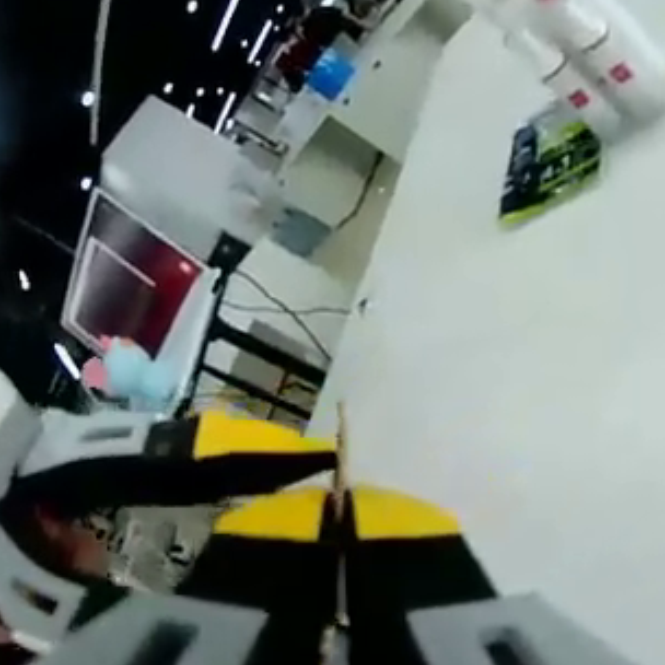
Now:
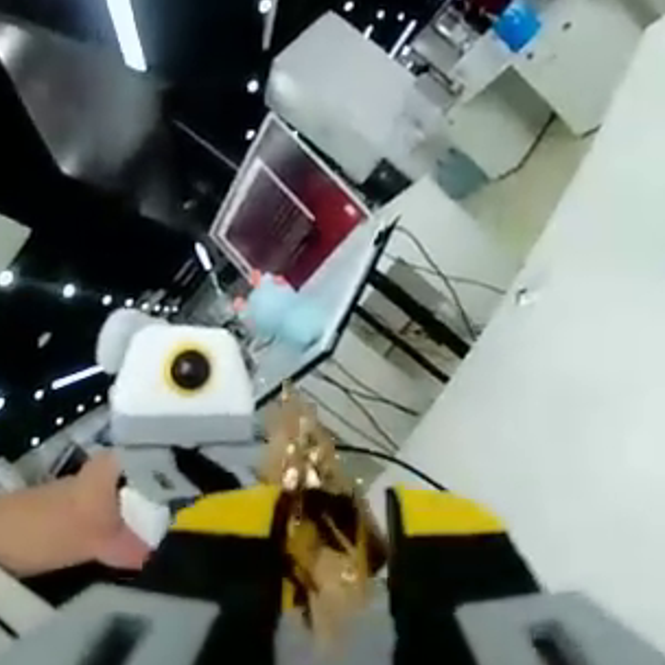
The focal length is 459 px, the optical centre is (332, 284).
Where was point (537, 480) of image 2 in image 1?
[416, 454]
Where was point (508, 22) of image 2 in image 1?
[321, 73]
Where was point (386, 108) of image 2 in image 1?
[217, 181]
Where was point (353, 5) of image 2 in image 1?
[172, 86]
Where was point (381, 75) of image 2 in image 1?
[208, 149]
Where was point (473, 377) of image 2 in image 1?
[333, 393]
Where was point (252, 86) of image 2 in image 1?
[85, 183]
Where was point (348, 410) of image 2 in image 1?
hidden
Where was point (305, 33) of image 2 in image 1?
[130, 121]
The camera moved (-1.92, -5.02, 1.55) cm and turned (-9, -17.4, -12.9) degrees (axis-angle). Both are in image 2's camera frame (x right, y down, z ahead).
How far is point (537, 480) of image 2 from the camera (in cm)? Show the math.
In image 1: (416, 454)
Lens distortion: too large to triangulate
Depth by eye: about 31.8 cm
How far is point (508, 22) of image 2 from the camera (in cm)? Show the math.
In image 1: (321, 73)
Lens distortion: too large to triangulate
Depth by eye: about 253.3 cm
